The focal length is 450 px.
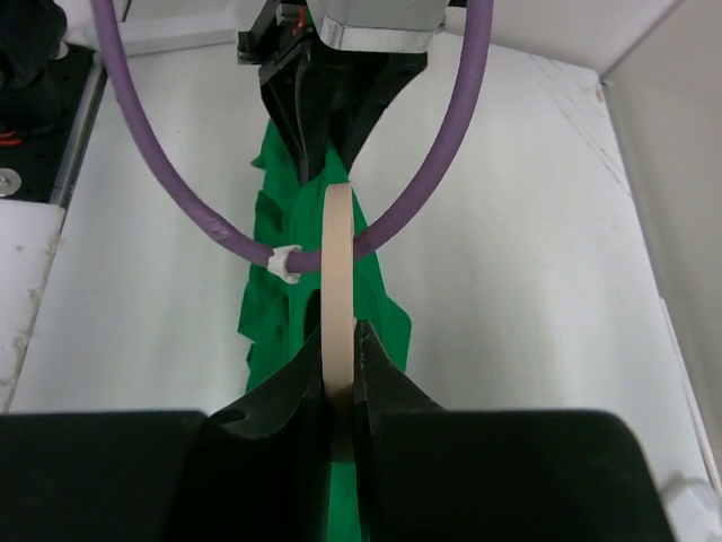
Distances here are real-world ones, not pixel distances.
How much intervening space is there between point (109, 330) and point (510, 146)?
52.5cm

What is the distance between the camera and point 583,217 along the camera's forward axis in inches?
23.29

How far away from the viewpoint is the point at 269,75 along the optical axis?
0.796 feet

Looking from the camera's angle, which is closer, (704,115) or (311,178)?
(311,178)

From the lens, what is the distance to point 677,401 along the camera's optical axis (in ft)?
1.712

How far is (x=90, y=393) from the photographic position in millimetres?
373

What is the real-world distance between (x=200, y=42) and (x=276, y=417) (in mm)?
576

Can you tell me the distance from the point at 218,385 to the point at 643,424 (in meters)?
0.464

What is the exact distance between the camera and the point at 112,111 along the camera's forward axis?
47.2 cm

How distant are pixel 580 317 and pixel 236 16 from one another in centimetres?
56.0

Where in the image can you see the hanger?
(336,261)

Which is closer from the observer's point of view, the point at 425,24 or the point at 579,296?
the point at 425,24

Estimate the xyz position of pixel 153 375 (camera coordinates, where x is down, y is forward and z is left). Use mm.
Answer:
(89, 391, 185)

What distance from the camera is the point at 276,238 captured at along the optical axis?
43.4 centimetres

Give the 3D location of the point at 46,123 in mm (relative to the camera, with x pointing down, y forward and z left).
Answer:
(-147, 430, 309)

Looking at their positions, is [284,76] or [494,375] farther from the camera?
[494,375]

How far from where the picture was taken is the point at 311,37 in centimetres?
18.4

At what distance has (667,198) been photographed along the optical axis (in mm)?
614
